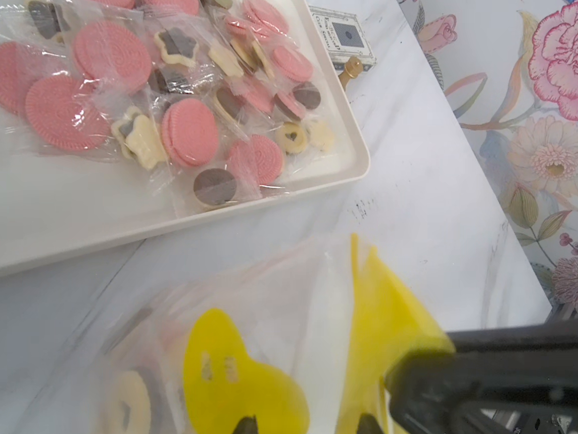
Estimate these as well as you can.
Input: For my depth test, please say which of the surface at column 43, row 254 and the surface at column 113, row 211 is the farther object. Tell me briefly.
Output: The surface at column 113, row 211 is the more distant one.
Input: Between the surface at column 47, row 39 and the cream tray near column 353, row 158, what's closest to the camera? Tell me briefly. It may not be in the frame, in which case answer skip.
Output: Should be the surface at column 47, row 39.
Input: Find the distance between the surface at column 52, row 138 and the camera. Tell me briefly.
Output: I'd estimate 8.2 inches.
